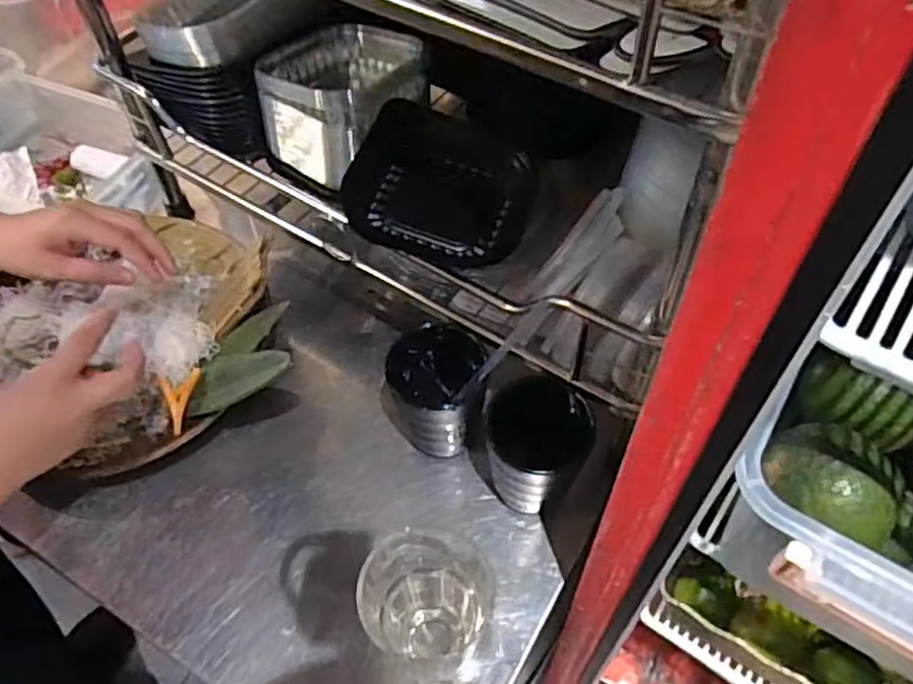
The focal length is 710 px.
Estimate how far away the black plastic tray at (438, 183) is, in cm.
56.3
